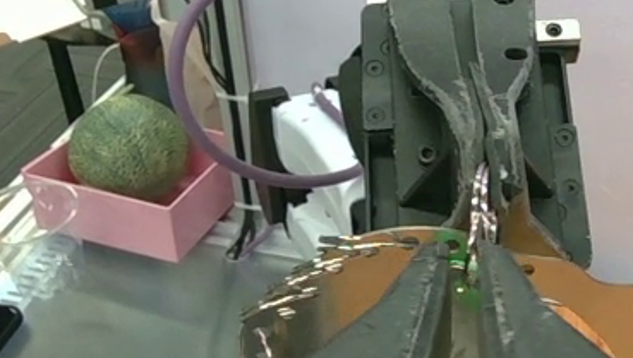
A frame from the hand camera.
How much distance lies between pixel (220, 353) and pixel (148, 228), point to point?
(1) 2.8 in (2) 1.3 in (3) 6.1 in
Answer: 3
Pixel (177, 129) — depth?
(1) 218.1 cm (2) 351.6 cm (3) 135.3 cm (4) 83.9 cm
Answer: 4
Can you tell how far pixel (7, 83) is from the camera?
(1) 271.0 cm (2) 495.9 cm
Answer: 1
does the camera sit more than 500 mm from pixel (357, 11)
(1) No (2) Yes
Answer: 2
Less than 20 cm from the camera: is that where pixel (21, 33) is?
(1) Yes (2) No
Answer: 2
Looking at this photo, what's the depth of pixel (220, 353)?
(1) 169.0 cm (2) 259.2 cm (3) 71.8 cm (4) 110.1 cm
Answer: 3
